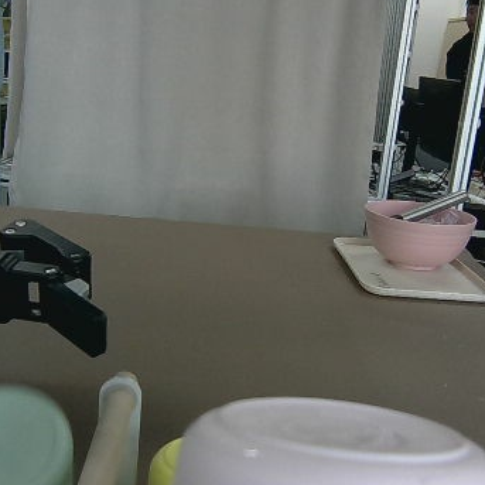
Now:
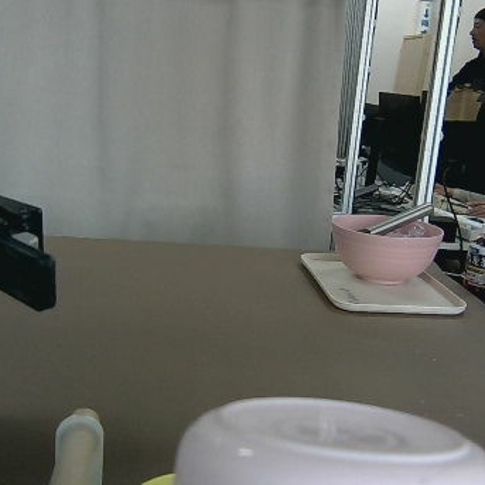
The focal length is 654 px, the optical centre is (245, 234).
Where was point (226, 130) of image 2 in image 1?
[264, 113]
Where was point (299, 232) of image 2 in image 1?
[332, 216]
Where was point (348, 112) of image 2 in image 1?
[387, 96]
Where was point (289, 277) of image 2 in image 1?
[320, 260]
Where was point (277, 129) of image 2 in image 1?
[315, 113]
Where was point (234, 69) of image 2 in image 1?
[273, 53]
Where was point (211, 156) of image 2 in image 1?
[248, 138]
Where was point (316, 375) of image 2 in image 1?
[342, 355]
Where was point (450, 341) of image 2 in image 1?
[477, 328]
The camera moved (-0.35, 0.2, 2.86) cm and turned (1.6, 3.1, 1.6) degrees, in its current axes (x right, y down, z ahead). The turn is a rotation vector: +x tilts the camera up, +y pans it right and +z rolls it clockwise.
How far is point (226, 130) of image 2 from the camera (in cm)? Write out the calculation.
In image 1: (264, 113)
Lens distortion: small
Without the rotation = (264, 113) rotated by (-1.6, -3.1, -1.6) degrees = (225, 132)
Disparity in y = 132 - 130 = 2 px, too small to triangulate
Depth by eye ≈ 191.0 cm
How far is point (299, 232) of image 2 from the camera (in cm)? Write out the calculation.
In image 1: (332, 216)
Lens distortion: small
Without the rotation = (332, 216) rotated by (-1.6, -3.1, -1.6) degrees = (296, 232)
Disparity in x = 296 - 299 = -3 px, too small to triangulate
Depth by eye ≈ 198.1 cm
